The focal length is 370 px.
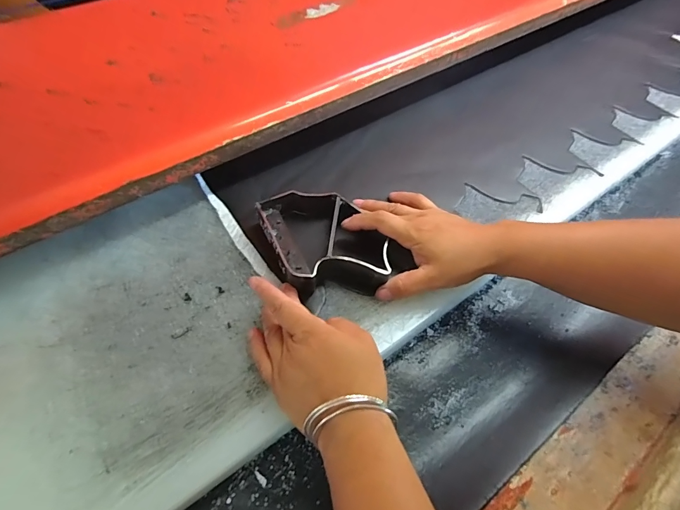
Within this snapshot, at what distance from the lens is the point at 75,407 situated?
0.301 metres

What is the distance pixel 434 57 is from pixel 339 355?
0.432 metres

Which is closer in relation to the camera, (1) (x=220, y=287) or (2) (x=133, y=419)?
(2) (x=133, y=419)

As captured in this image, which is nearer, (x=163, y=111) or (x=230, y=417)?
(x=230, y=417)

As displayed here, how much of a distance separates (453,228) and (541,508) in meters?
0.240

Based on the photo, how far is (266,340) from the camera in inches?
12.59

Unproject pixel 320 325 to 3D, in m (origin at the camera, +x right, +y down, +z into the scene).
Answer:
(-0.015, 0.056, 0.291)

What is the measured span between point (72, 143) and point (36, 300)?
153 millimetres

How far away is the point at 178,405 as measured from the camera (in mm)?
306

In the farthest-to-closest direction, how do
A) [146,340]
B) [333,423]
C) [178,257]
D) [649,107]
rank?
1. [649,107]
2. [178,257]
3. [146,340]
4. [333,423]

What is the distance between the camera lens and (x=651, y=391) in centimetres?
34.3

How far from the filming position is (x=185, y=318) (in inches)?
13.73

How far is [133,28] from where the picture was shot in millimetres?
294

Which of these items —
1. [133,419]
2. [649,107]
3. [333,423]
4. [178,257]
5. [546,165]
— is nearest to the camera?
[333,423]

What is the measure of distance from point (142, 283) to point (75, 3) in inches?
9.13

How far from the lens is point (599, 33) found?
2.285 feet

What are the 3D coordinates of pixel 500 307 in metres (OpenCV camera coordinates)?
(0.177, 0.058, 0.408)

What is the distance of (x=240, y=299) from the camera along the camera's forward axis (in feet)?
1.195

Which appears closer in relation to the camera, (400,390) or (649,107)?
(400,390)

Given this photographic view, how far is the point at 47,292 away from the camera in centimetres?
35.6

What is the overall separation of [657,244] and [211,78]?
1.378ft

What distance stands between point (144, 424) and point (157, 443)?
0.019 meters

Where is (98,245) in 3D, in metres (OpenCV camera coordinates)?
(-0.254, -0.010, 0.388)
